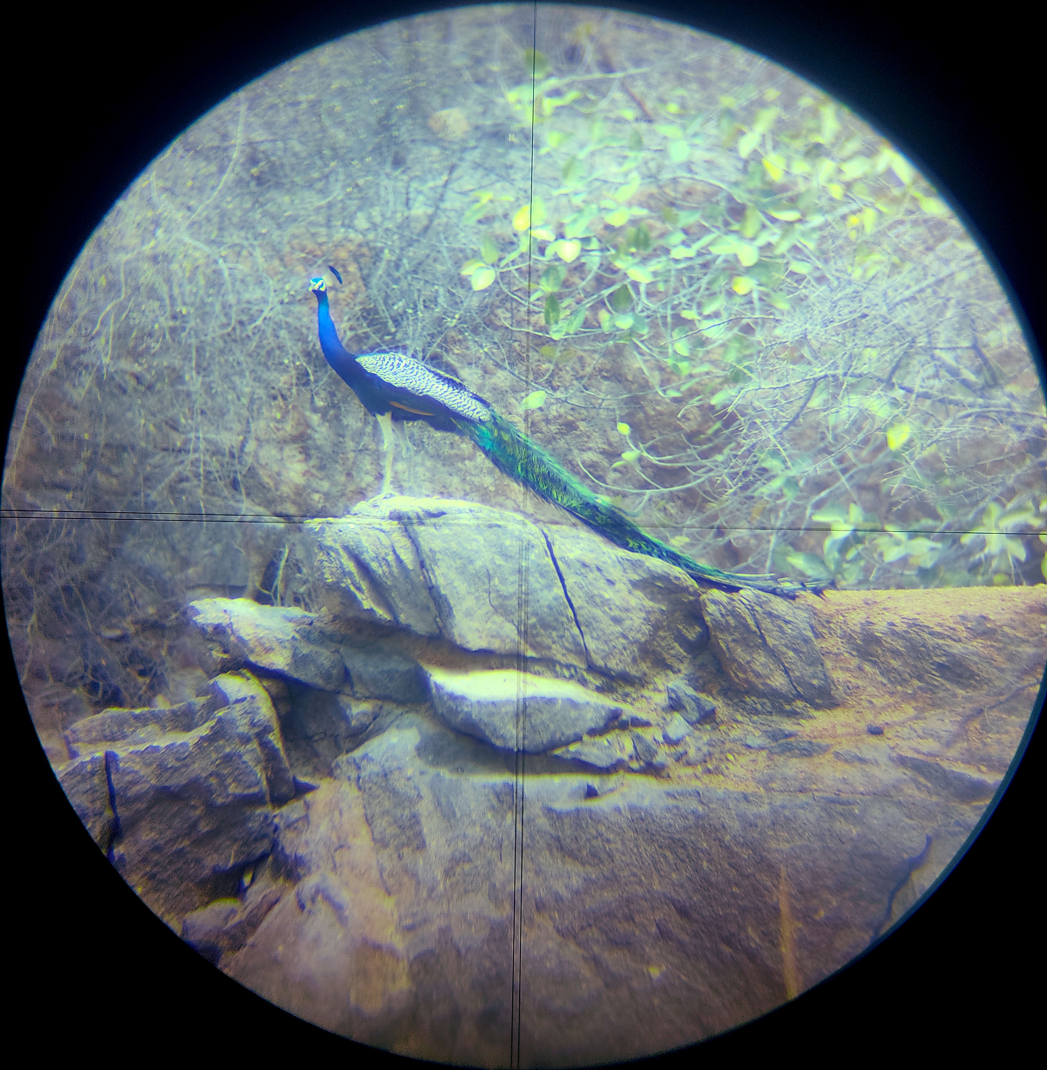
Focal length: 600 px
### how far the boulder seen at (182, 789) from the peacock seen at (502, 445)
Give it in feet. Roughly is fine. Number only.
5

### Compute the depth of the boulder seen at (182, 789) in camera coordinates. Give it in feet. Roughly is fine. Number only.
7

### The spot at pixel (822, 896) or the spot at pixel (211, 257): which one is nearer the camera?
spot at pixel (822, 896)

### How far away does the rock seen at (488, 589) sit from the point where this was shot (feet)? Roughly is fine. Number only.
7

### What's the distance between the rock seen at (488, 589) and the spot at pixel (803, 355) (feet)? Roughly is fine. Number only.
4

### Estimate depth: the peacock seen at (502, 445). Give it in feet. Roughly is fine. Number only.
7

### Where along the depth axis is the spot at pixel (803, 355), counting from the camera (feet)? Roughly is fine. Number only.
7

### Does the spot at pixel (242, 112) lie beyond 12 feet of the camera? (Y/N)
N

